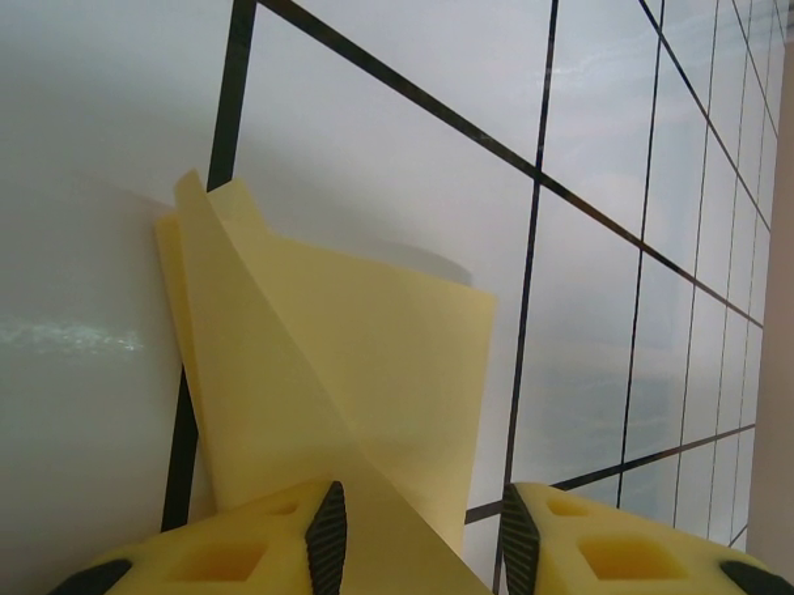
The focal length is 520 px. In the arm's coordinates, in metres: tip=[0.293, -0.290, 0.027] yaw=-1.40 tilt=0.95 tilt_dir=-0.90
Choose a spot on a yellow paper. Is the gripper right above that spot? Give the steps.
Yellow paper: at (321, 347)
Spot straight below the gripper: (361, 484)
Error right in the picture: about -0.008 m
Error up in the picture: about 0.028 m
Picture right, in the arm's axes = (cos(yaw), sin(yaw)) = (cos(-1.40), sin(-1.40)) = (0.170, -0.985)
Picture up, in the arm's axes = (-sin(yaw), cos(yaw)) = (0.985, 0.170)
Move = error right * picture right + error up * picture up = -0.008 * (0.170, -0.985) + 0.028 * (0.985, 0.170) = (0.026, 0.013) m
New position = tip + move = (0.293, -0.290) + (0.026, 0.013) = (0.319, -0.277) m
Length of the move = sqrt(0.026^2 + 0.013^2) = 0.029 m
Lined up (within 0.02 m)? 0.029 >= 0.02, so no
